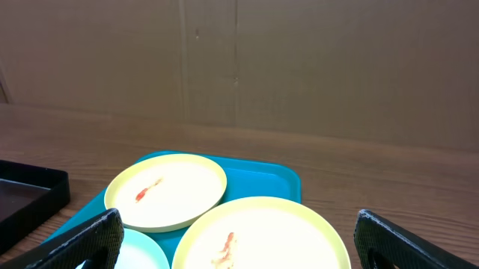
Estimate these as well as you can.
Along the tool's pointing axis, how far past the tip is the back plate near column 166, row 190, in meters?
0.253 meters from the fingertips.

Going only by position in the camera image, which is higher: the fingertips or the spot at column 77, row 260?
In the camera image, the fingertips appear higher than the spot at column 77, row 260.

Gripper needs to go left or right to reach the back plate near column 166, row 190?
Left, I think.

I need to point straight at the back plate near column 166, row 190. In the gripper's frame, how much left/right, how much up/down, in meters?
It's 0.119 meters left and 0.180 meters down.

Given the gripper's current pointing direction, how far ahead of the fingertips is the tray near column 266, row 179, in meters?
About 0.286 meters, forward only.

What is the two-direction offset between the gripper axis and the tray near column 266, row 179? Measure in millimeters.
The gripper should go 49 millimeters right and 182 millimeters down.

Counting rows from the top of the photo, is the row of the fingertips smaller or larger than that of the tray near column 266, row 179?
The row number is larger for the fingertips.

